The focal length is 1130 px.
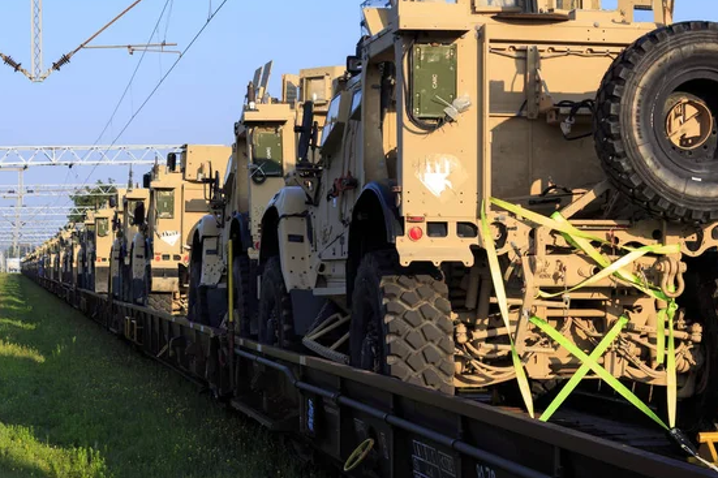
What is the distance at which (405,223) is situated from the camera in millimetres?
6430

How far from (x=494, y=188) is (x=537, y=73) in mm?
773

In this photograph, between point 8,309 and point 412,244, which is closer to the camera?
point 412,244

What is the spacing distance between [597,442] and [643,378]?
2862 mm

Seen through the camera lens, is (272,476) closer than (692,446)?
No

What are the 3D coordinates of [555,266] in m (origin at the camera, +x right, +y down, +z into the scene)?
(1.11, 0.15, 6.40)

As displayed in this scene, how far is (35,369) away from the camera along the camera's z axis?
15.5 meters

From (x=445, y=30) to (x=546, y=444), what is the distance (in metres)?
2.88

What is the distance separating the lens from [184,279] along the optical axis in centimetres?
2078

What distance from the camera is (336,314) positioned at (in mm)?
9466

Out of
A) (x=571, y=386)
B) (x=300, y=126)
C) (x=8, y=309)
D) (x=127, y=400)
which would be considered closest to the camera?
(x=571, y=386)

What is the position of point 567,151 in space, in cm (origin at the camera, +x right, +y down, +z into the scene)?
(134, -56, 728)

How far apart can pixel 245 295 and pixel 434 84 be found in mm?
6380

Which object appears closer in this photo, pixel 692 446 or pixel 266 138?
pixel 692 446

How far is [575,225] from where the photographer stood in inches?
256

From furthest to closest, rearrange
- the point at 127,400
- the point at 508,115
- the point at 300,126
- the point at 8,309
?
the point at 8,309, the point at 127,400, the point at 300,126, the point at 508,115

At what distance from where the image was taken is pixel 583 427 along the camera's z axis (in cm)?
677

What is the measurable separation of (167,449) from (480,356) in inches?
140

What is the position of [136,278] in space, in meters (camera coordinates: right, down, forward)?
(-4.54, 0.80, 23.11)

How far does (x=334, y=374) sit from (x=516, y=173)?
1.73m

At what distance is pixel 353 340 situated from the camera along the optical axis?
25.4ft

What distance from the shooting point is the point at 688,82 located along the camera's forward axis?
20.3 ft

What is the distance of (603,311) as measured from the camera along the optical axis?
678cm
